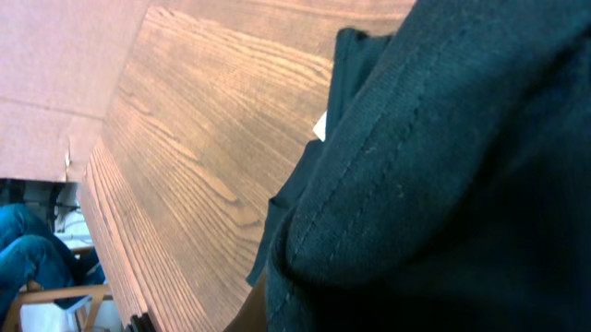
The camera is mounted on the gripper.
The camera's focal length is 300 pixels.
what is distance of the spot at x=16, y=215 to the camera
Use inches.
65.7 inches

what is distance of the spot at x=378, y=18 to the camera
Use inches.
9.7 inches

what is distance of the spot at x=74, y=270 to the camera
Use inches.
61.0 inches

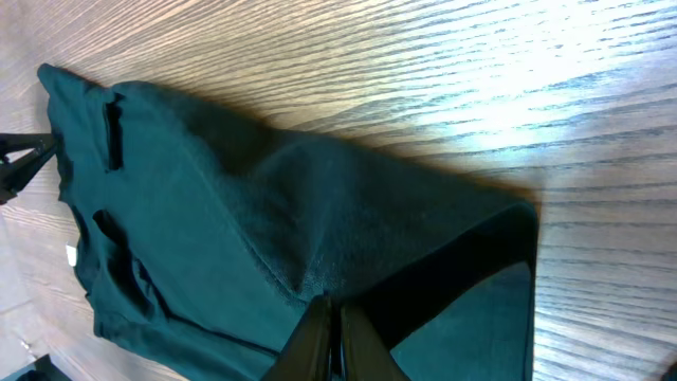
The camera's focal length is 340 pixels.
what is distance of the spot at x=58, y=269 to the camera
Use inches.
25.9 inches

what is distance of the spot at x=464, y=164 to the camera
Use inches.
7.4 inches

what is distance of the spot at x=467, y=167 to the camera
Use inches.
7.4 inches

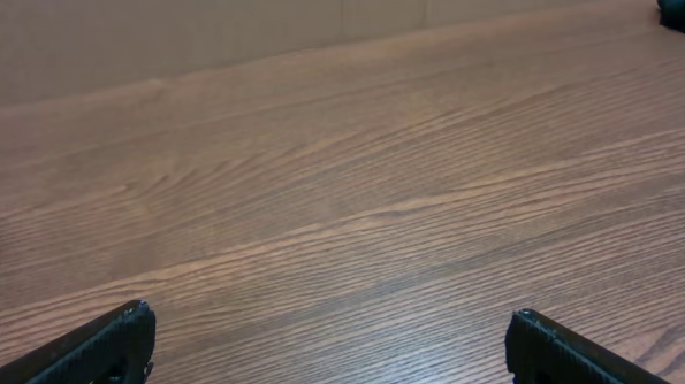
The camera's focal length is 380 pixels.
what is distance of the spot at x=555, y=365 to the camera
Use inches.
3.0 inches

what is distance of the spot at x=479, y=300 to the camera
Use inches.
10.2 inches

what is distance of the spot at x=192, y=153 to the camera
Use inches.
15.9 inches

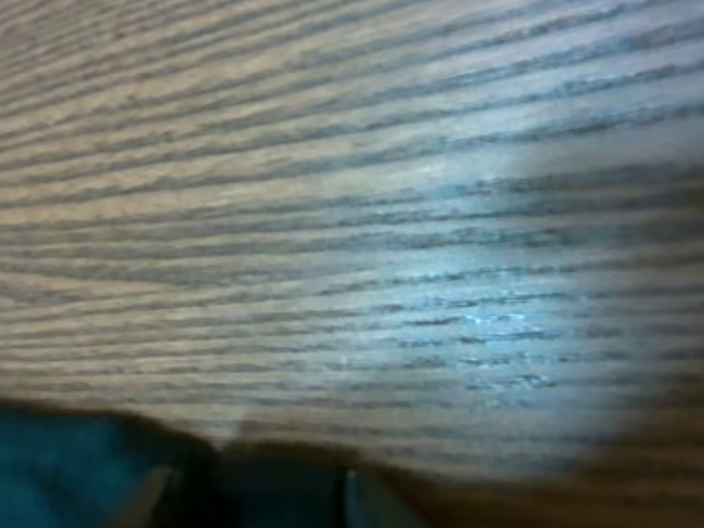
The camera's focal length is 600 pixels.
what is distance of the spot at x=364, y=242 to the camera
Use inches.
3.8 inches

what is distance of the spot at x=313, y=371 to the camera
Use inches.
4.0 inches

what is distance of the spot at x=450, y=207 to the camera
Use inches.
3.7 inches

